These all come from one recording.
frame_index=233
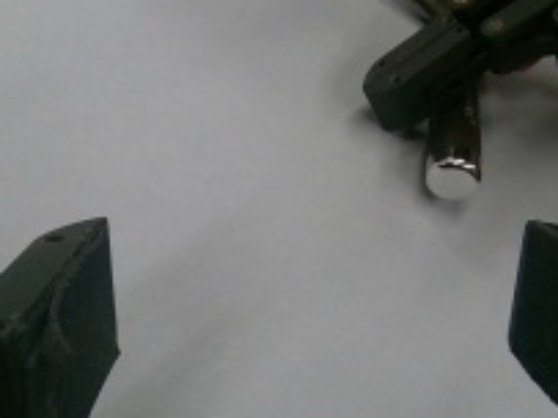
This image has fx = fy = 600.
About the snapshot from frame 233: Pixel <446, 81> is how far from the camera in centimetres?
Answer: About 22.2cm
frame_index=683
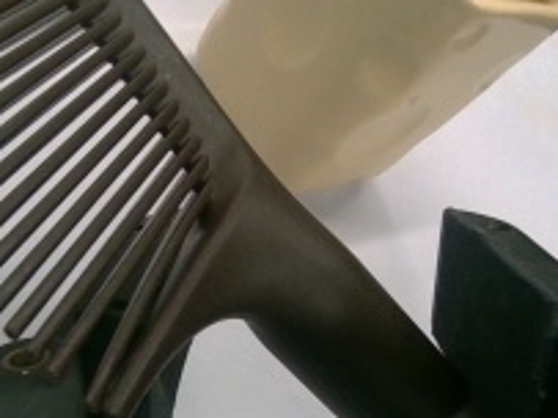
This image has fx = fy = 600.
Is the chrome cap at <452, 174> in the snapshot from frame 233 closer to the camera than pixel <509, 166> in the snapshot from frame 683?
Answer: Yes
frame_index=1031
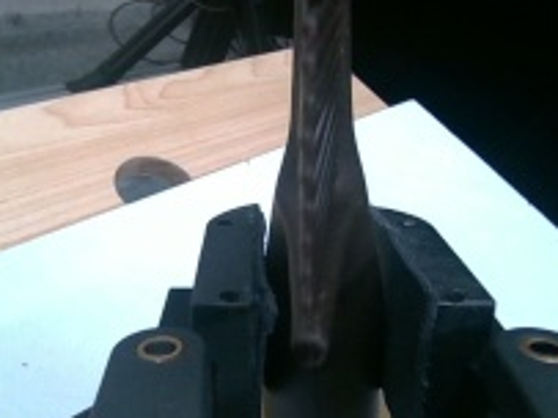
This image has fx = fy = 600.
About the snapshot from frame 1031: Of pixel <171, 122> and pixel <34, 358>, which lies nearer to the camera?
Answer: Pixel <34, 358>
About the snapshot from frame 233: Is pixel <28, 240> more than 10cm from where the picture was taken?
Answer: Yes
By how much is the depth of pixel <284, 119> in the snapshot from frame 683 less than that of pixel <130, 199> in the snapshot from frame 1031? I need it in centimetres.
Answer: 11.7cm
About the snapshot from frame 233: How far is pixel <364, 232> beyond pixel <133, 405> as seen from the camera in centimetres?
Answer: About 6.1cm
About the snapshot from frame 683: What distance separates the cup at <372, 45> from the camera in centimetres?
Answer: About 18.5cm
